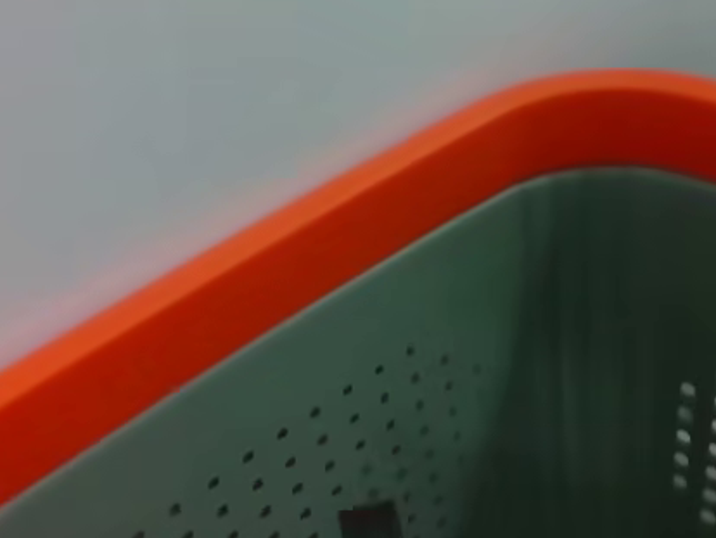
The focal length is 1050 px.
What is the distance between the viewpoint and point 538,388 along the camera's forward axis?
303 mm

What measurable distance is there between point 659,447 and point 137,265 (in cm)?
17.3

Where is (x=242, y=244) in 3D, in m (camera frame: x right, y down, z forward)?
(-0.025, -0.005, 0.227)

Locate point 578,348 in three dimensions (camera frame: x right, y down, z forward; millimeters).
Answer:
(62, 22, 295)

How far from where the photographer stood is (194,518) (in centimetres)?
24.5

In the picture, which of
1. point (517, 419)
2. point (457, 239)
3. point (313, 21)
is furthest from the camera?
point (517, 419)

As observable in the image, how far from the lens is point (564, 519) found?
341 millimetres

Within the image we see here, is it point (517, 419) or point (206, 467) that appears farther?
point (517, 419)

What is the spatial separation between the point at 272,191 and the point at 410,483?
4.06 inches

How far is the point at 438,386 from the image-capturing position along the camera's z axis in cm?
27.8

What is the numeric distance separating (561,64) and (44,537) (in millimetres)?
169

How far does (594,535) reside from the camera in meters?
0.35

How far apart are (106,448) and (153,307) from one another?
3.2 centimetres

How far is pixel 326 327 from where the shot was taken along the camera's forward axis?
244mm

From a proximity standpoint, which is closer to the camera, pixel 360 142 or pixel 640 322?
pixel 360 142

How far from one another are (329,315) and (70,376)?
0.06 meters

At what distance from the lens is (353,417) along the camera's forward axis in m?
0.27

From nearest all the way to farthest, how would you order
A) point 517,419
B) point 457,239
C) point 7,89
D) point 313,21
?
point 7,89, point 313,21, point 457,239, point 517,419

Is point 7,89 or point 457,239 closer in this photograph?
point 7,89

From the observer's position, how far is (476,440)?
0.30 metres

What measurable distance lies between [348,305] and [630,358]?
9.4cm

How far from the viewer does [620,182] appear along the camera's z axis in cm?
26.2

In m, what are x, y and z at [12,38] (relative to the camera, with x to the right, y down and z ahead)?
(-0.058, -0.039, 0.181)
